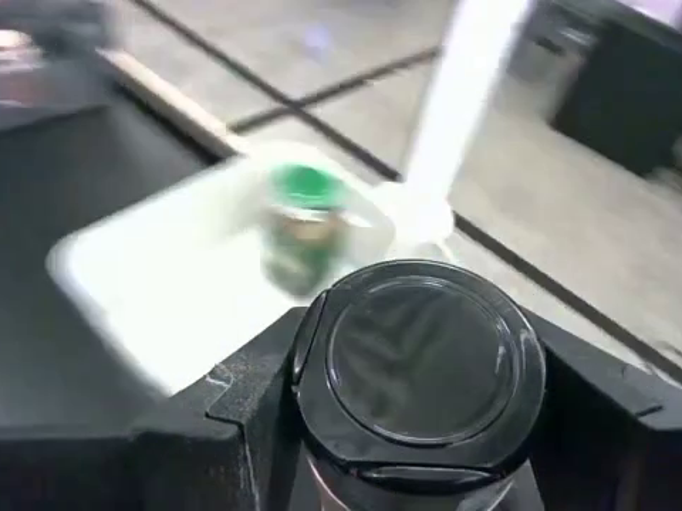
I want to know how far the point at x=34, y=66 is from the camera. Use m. 0.43 metres
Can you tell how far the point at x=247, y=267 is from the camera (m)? 0.39 metres
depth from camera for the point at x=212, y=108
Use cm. 196 centimetres
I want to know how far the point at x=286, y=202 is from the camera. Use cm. 30 centimetres
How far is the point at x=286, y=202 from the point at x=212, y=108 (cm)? 182 centimetres
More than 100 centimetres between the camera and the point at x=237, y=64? Yes
